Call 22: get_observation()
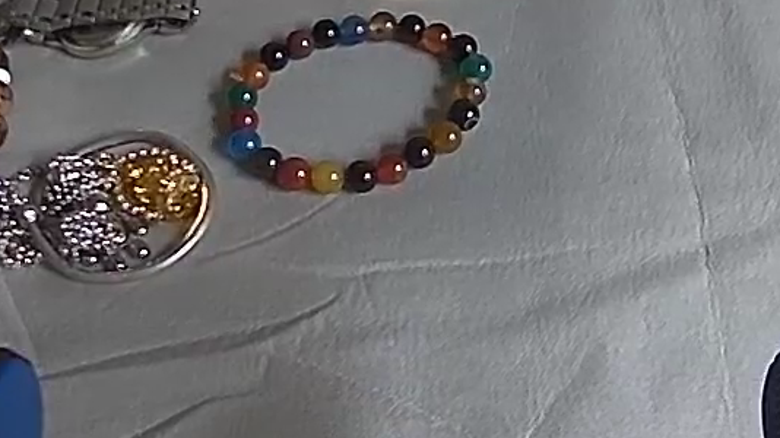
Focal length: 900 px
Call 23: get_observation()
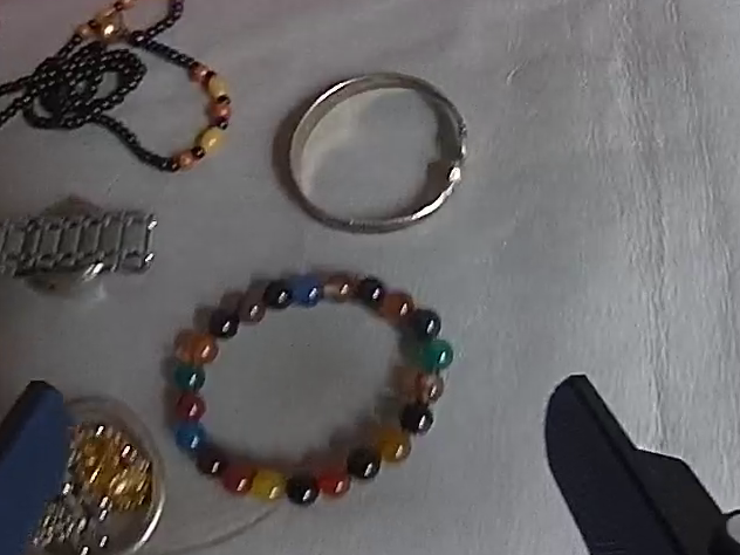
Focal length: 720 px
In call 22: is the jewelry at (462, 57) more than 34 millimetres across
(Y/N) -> Y.
